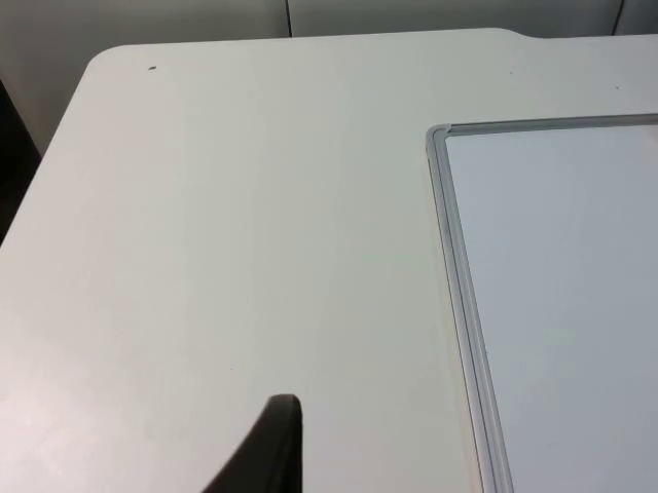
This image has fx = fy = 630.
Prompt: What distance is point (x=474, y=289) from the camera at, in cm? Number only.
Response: 48.4

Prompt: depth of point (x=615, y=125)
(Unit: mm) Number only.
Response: 603

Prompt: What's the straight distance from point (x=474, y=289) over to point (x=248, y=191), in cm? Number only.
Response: 22.4

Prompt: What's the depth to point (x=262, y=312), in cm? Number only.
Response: 48.2

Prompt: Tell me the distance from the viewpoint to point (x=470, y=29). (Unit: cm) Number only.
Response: 74.8

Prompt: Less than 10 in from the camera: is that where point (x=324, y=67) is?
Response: no

